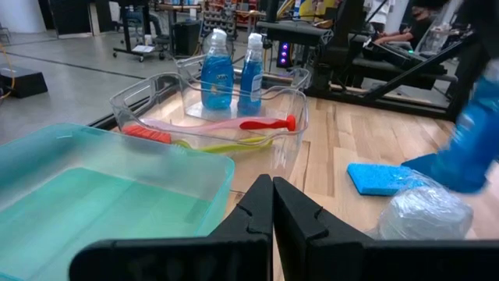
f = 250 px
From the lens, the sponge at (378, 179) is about 38.8 cm away.
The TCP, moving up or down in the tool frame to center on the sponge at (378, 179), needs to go 12.9 cm down.
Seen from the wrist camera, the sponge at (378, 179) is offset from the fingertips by 18.5 cm right.
